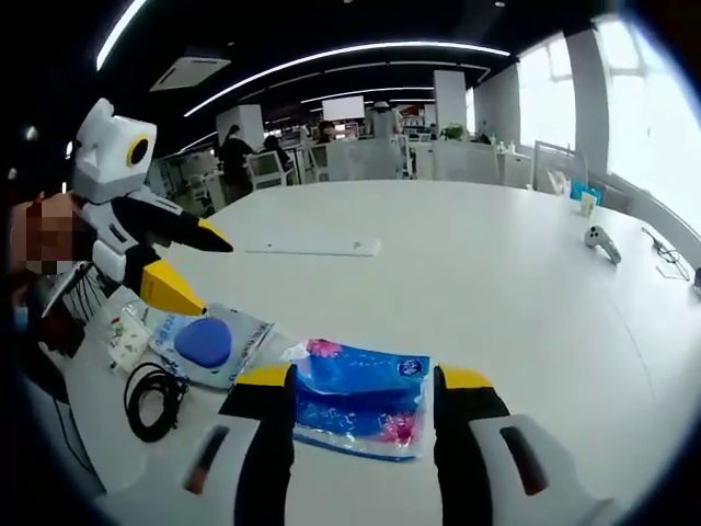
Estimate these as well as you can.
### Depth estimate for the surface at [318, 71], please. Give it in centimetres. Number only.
371.1

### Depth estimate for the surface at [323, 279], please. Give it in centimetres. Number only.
36.1

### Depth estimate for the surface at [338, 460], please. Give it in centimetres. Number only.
14.1

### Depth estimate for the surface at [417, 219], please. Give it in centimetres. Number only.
52.7

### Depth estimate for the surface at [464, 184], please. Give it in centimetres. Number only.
79.4

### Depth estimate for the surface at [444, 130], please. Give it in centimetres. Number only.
280.9

